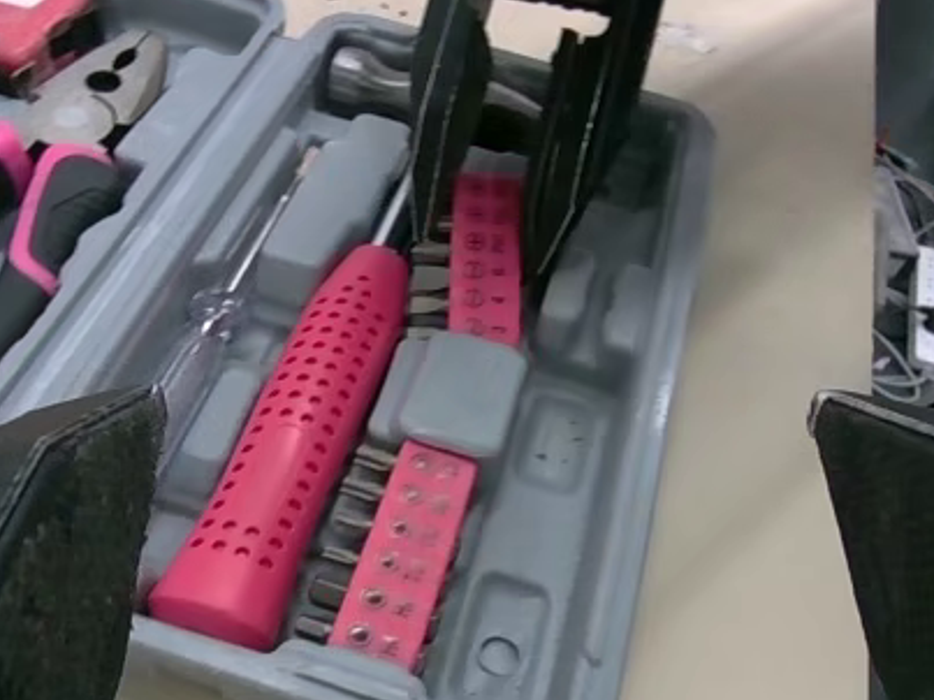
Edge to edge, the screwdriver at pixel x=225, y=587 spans 2.2 centimeters.
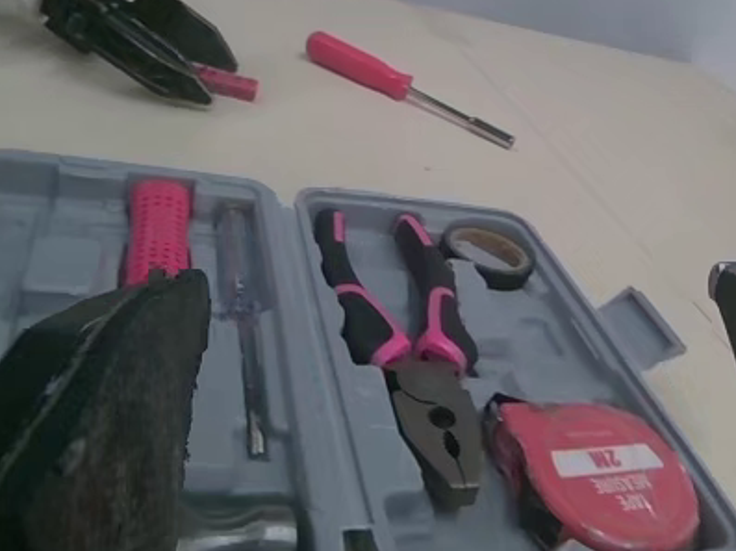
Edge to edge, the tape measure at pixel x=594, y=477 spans 6.6 centimeters.
